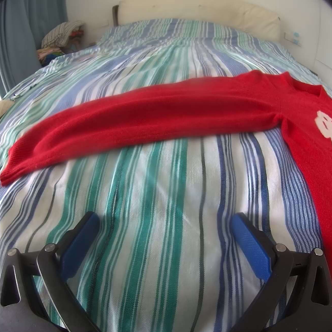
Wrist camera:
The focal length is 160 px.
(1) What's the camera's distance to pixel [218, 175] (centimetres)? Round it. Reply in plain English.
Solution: Along the camera's viewing axis, pixel [218, 175] is 10 centimetres out.
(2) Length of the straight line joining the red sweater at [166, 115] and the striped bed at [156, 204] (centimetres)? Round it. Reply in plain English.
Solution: The distance of the red sweater at [166, 115] from the striped bed at [156, 204] is about 8 centimetres.
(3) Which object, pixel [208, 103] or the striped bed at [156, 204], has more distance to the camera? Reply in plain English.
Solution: Ranking pixel [208, 103] and the striped bed at [156, 204] by depth, the farther comes out as pixel [208, 103].
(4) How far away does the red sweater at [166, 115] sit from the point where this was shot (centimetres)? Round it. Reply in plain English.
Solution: The depth at the red sweater at [166, 115] is 14 centimetres.
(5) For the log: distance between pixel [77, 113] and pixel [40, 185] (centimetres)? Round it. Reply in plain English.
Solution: The distance separating pixel [77, 113] and pixel [40, 185] is roughly 8 centimetres.
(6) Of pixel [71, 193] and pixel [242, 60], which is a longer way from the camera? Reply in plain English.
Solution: Between pixel [71, 193] and pixel [242, 60], the more distant from the lens is pixel [242, 60].
